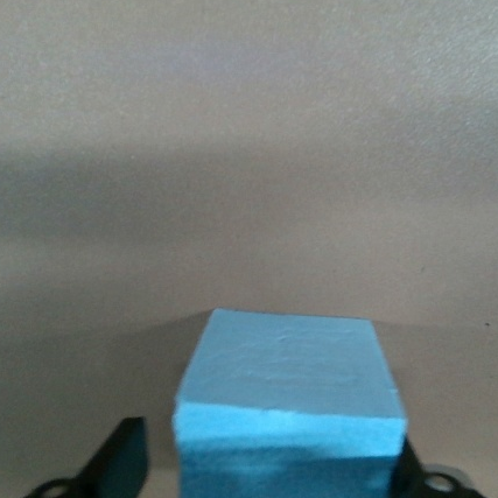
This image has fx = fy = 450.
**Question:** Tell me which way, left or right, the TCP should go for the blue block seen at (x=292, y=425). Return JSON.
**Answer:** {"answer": "right"}

